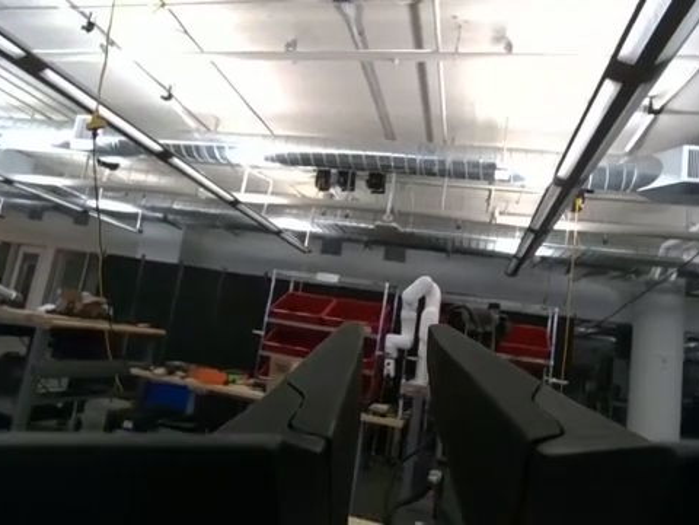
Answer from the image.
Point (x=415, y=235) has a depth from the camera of 4.28m.
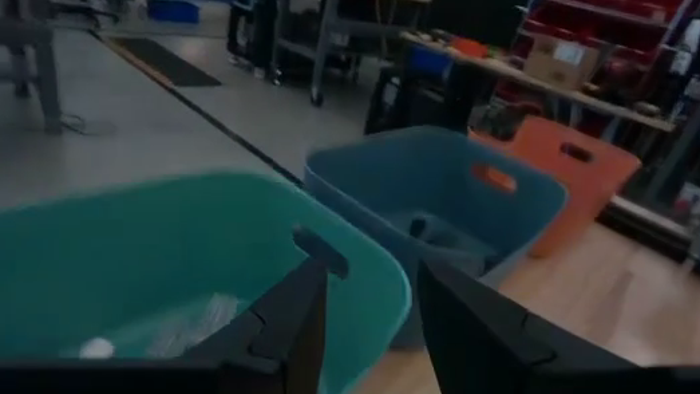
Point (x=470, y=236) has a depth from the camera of 0.56m.
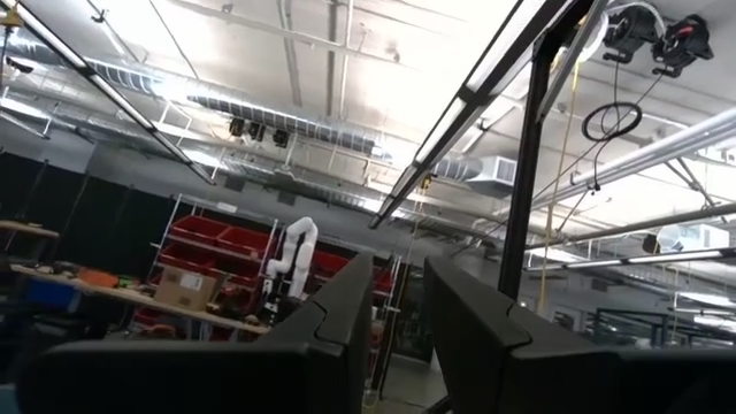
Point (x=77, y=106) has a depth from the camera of 4.11m.
